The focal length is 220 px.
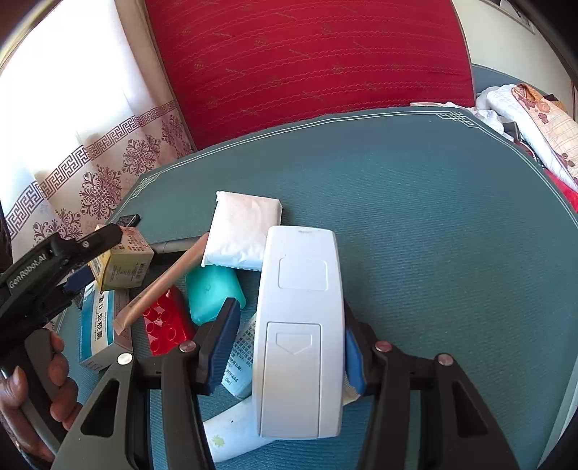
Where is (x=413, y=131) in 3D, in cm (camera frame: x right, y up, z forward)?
(18.4, 16.5, 24.6)

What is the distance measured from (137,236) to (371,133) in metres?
0.31

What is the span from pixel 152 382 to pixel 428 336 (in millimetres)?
130

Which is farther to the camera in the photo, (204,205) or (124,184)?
(124,184)

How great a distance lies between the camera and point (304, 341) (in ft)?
0.28

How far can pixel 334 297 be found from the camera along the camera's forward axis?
3.97 inches

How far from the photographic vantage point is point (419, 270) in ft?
0.39

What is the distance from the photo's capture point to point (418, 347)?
9.2cm

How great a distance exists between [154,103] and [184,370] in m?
1.01

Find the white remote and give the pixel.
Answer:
[299, 325]

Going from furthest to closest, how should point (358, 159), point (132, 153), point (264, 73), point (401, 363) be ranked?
1. point (264, 73)
2. point (132, 153)
3. point (358, 159)
4. point (401, 363)

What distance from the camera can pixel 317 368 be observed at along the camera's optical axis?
0.261ft

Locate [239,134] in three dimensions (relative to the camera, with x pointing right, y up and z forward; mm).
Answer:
(-217, 549, 978)

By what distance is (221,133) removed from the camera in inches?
38.28

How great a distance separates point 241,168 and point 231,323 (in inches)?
9.29

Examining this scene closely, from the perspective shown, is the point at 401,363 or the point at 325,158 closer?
the point at 401,363

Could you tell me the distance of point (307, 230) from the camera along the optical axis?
0.426ft

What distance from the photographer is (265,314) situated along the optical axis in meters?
0.10
